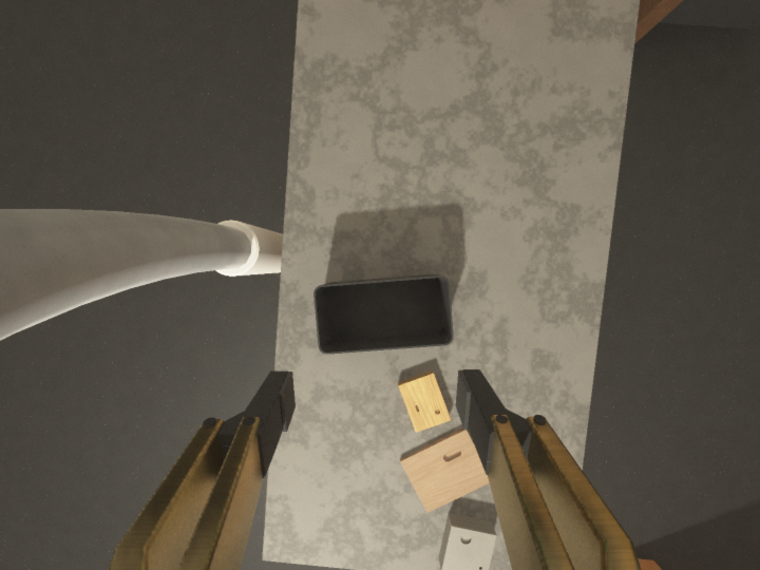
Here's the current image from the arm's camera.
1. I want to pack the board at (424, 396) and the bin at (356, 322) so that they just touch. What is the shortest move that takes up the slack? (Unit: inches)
About 2.3 in.
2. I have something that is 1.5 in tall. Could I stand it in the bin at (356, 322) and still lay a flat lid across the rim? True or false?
True.
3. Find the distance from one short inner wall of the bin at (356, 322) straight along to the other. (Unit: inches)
About 7.5 in.
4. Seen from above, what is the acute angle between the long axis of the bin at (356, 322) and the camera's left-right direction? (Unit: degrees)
About 5°.
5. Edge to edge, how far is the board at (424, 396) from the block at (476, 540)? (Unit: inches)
About 6.3 in.
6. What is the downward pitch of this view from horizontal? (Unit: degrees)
About 86°.
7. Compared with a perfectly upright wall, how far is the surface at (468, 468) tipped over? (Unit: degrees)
About 90°.
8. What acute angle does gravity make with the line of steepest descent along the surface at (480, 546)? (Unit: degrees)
About 90°.
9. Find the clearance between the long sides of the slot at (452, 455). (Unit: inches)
About 0.5 in.
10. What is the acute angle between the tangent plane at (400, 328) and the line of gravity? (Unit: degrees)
About 90°.
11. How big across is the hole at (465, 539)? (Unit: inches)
About 0.7 in.
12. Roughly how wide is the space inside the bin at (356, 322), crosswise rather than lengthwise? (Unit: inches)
About 3.8 in.
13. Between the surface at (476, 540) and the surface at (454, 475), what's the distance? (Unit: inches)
About 4.1 in.
